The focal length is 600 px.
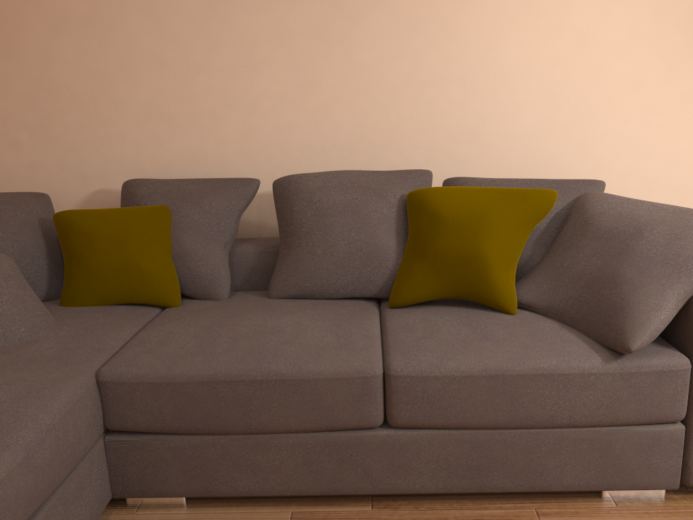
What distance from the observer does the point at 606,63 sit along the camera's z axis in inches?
123

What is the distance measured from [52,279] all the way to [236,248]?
885 millimetres

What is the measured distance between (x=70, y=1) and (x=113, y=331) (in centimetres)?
187

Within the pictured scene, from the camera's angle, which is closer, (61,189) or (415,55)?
(415,55)

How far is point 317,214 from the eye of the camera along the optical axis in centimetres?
273

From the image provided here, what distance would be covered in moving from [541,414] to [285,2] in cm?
236

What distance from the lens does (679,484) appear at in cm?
209

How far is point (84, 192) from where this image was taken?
11.1 feet

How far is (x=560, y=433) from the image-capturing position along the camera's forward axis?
206cm

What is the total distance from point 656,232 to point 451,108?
1.42 metres

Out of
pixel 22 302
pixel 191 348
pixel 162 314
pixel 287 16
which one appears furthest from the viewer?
pixel 287 16

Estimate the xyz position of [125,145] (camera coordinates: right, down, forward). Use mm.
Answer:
(-1221, -634, 3316)

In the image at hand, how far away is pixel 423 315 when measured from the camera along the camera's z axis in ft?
8.04

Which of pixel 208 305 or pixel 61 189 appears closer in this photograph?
pixel 208 305

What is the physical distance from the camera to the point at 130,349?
7.32ft

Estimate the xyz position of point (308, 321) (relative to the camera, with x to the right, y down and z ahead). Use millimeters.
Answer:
(-150, 244, 2395)

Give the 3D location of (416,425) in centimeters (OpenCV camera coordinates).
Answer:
(24, 57, 207)

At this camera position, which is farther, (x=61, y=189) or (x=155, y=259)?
(x=61, y=189)

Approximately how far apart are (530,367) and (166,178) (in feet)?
7.43

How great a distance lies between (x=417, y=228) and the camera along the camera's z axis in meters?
2.58

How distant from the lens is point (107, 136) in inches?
130

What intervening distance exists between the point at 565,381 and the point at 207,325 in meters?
1.35

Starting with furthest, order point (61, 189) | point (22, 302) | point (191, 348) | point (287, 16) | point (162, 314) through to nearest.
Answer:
point (61, 189), point (287, 16), point (162, 314), point (22, 302), point (191, 348)
